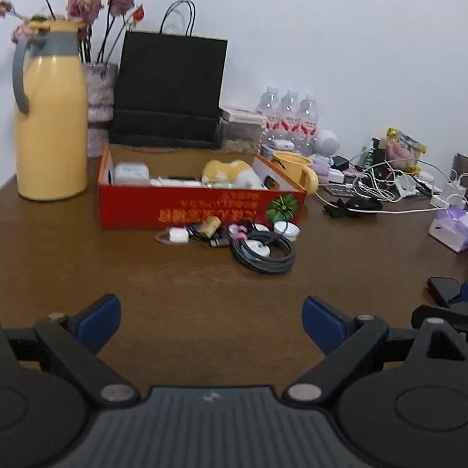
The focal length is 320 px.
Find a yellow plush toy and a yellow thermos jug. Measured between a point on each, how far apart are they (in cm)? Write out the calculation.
Yellow plush toy: pixel (227, 172), depth ≈ 62.7 cm
Yellow thermos jug: pixel (51, 133), depth ≈ 45.9 cm
Difference across the image ≈ 29.6 cm
Depth difference = 62.7 - 45.9 = 16.8 cm
Distance = √(difference across the image² + depth difference²) = √(29.6² + 16.8²) = 34.0 cm
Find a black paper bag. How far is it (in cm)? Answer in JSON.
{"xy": [169, 86], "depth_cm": 70.3}
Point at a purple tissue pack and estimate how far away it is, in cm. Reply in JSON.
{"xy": [454, 230], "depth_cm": 55.5}
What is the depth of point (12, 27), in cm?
62.7
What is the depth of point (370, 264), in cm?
46.1
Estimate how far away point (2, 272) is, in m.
0.324
